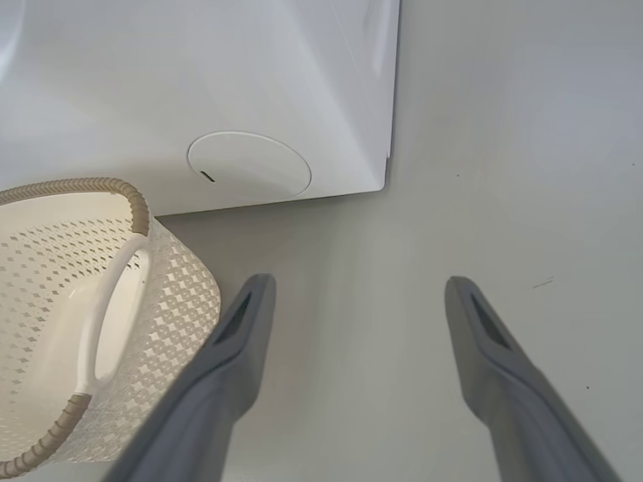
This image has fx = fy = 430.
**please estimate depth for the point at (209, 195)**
43.1cm.

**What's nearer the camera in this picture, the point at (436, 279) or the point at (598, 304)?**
The point at (598, 304).

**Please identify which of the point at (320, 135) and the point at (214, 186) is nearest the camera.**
The point at (320, 135).

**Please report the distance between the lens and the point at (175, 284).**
35.0cm.

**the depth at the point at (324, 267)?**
40.0cm.

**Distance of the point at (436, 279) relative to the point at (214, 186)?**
22.3cm.

